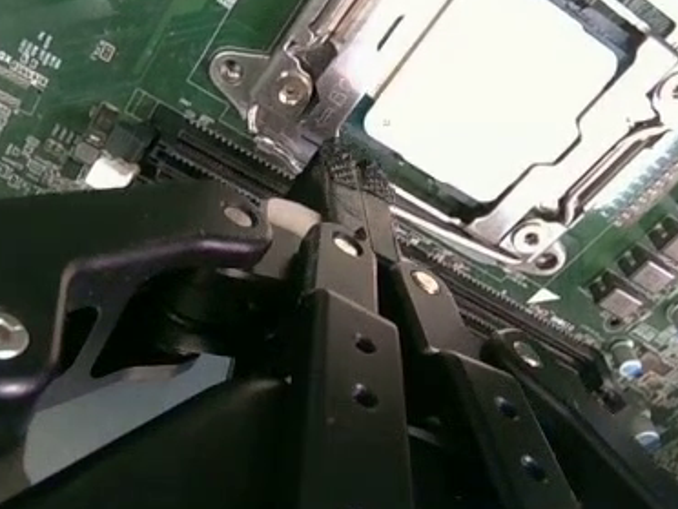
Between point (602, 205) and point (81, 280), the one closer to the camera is point (81, 280).
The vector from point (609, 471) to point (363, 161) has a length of 0.081 meters.
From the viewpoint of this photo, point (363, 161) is 0.157 meters away.
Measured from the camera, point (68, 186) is 0.173 meters away.
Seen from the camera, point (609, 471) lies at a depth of 0.102 meters.
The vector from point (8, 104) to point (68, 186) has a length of 0.024 meters.
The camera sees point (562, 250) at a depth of 0.189 meters.
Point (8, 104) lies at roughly 0.160 meters from the camera.
